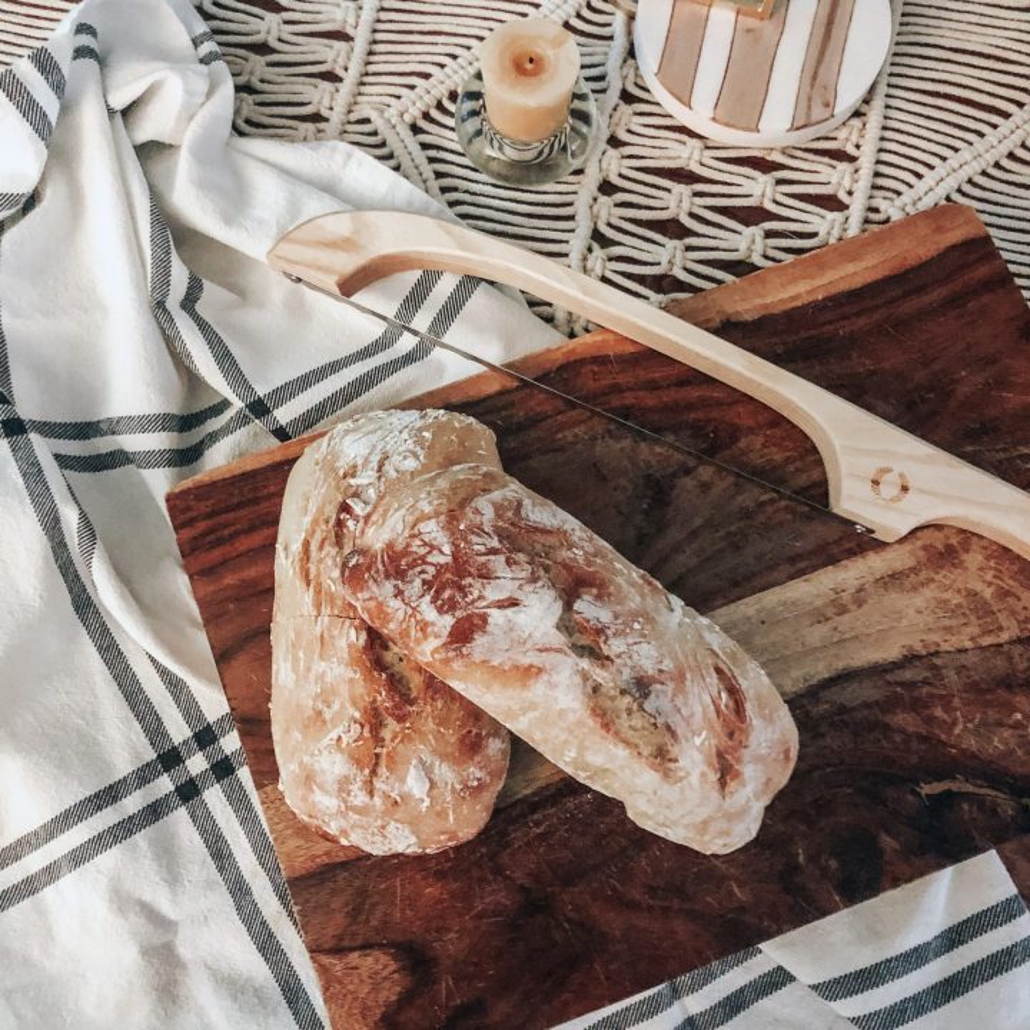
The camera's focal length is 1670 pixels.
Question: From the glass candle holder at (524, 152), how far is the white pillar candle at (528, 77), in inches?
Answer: 1.7

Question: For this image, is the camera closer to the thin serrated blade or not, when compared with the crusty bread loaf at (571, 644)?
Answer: No.

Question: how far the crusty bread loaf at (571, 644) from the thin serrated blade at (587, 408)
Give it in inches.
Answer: 5.6

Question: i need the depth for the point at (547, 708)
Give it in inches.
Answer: 25.5

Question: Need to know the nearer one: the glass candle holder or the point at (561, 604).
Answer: point at (561, 604)

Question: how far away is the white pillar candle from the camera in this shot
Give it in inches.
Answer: 30.4

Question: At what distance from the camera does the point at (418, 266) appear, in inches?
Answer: 30.1

